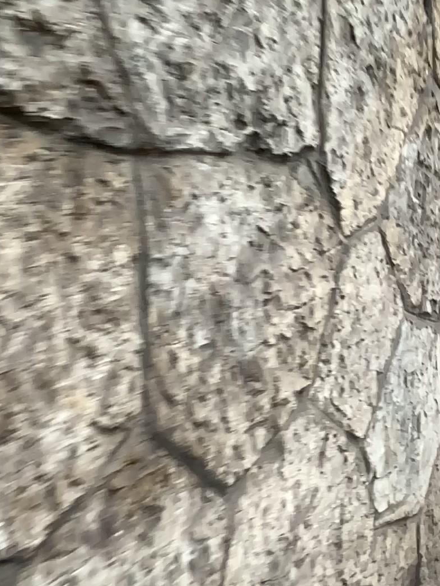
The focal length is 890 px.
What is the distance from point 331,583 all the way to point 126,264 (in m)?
0.76

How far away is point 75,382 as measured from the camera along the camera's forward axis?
926 mm

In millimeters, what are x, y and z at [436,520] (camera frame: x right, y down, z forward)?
(460, 483, 1891)

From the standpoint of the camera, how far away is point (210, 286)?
1.13m

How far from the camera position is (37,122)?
871mm

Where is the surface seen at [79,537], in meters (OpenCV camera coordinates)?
(-0.15, 0.26, 0.95)

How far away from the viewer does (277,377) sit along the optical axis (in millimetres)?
1284

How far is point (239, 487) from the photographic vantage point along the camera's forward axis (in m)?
1.21

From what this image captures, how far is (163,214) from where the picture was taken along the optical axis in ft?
3.43

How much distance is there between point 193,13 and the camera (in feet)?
3.52

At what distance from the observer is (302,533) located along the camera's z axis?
1.37 meters

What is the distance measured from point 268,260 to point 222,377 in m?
0.19

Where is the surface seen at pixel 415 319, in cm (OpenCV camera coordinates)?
(38, 5, 174)

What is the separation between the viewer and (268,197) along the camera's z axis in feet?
4.11
